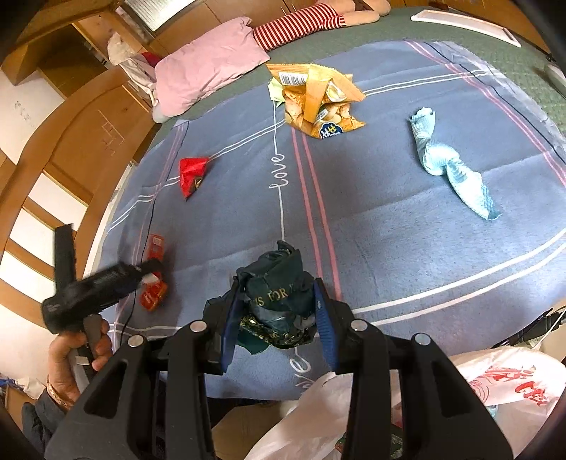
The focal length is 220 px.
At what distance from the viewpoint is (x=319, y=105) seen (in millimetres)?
215

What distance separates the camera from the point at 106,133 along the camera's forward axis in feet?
1.98

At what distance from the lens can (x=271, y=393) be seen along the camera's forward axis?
0.16 metres

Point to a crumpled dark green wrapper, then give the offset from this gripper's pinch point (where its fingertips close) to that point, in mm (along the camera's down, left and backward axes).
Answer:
[272, 280], offset (-11, 5, 21)

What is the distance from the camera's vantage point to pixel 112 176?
622 mm

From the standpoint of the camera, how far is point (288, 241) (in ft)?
0.71

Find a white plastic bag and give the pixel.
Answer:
[495,382]

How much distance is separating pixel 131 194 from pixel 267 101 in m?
0.48

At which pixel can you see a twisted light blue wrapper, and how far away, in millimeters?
[449, 163], 147 millimeters

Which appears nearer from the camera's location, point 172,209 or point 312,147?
point 312,147

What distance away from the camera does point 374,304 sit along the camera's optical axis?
15.2 cm

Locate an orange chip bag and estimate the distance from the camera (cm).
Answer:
(318, 103), 21.2 cm

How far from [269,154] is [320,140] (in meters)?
0.08

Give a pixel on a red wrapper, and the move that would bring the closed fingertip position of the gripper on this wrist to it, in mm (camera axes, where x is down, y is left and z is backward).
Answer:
(191,172), offset (-133, 148, -203)

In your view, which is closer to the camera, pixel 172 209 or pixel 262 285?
pixel 262 285

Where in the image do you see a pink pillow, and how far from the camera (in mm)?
(205, 67), 642 mm

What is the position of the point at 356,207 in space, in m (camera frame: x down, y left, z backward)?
(-0.022, -0.073, -0.199)

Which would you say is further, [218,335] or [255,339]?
[255,339]

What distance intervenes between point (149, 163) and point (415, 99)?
0.70 meters

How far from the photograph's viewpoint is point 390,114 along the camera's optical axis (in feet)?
0.77

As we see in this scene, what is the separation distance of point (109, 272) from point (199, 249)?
125mm

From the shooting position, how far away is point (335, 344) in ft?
0.22

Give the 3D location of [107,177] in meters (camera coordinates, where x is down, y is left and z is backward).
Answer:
(-0.195, 0.636, -0.599)
